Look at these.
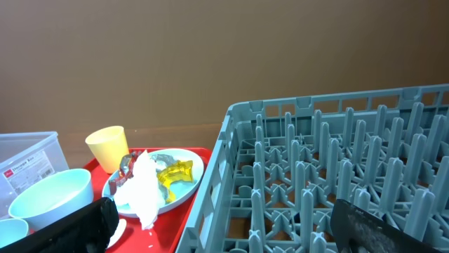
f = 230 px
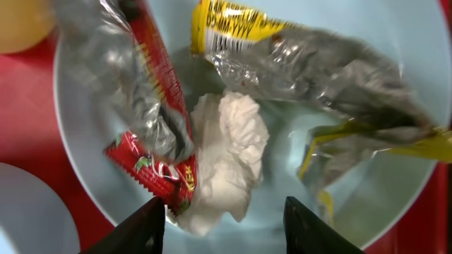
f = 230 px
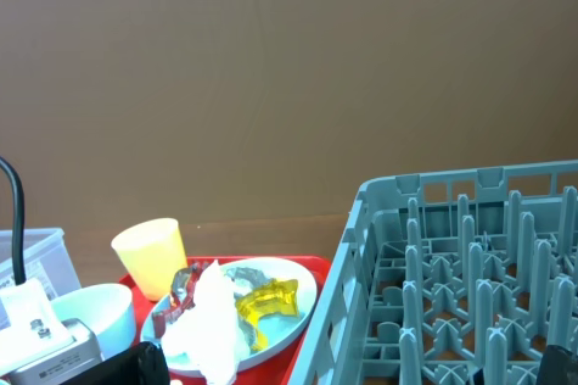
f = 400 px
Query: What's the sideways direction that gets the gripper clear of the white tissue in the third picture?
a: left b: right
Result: b
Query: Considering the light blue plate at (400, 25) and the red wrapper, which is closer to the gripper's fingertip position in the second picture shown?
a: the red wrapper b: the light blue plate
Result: a
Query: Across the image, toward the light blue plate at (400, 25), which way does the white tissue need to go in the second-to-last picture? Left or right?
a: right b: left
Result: a
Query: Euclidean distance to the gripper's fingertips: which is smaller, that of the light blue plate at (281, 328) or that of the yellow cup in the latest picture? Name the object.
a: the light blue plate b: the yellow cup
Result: a
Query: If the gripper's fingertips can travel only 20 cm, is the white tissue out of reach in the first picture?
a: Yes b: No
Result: a
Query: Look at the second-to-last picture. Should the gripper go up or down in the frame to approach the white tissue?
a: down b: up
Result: b
